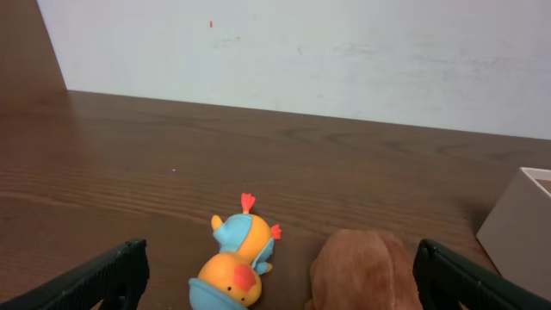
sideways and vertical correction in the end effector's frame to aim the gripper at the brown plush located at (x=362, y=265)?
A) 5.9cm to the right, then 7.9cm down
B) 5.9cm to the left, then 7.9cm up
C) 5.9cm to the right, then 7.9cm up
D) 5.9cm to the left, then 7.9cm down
A
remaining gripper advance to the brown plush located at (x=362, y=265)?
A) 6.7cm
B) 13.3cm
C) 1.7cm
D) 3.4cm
A
